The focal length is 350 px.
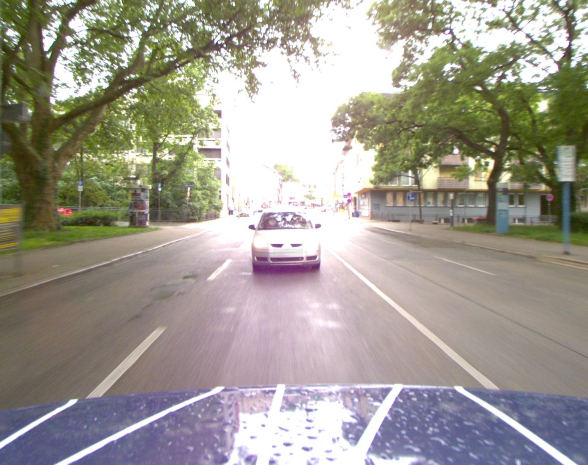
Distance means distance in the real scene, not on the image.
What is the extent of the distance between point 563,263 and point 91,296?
1236 centimetres

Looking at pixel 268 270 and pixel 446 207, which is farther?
pixel 446 207

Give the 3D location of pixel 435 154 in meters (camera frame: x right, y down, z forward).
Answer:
(12.36, -6.93, 30.67)

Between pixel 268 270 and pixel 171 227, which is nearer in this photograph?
pixel 268 270

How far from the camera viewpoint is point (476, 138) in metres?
25.4

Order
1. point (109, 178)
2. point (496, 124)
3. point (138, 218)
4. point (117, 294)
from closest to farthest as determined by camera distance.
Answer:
1. point (117, 294)
2. point (138, 218)
3. point (496, 124)
4. point (109, 178)

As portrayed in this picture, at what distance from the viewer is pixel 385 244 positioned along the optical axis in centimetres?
1577

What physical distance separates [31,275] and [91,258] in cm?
277

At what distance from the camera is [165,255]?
12.4 m

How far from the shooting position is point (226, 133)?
54799mm

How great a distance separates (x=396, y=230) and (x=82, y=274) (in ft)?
70.2

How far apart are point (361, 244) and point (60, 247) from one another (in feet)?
38.8

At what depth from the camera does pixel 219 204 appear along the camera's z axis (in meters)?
46.5

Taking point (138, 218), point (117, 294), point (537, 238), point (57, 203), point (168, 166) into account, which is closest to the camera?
point (117, 294)

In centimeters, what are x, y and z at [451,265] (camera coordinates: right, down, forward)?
(455, 93, 1033)

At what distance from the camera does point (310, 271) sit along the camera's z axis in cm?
889

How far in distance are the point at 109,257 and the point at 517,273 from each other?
12.0 meters

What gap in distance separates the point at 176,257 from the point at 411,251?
8.53m

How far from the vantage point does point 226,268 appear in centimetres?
956

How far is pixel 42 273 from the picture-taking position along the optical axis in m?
8.28

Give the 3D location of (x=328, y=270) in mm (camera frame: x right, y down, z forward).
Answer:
(866, 953, 8993)

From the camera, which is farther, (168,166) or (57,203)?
(168,166)

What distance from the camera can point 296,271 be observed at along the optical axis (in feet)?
28.8
